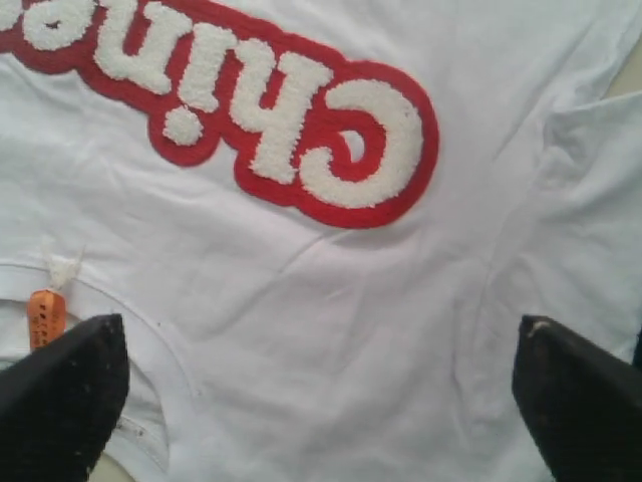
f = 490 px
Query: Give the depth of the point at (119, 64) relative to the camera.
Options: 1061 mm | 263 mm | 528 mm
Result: 263 mm
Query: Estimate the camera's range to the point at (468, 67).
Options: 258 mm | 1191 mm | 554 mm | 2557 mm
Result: 258 mm
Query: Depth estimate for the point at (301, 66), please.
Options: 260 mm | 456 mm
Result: 260 mm
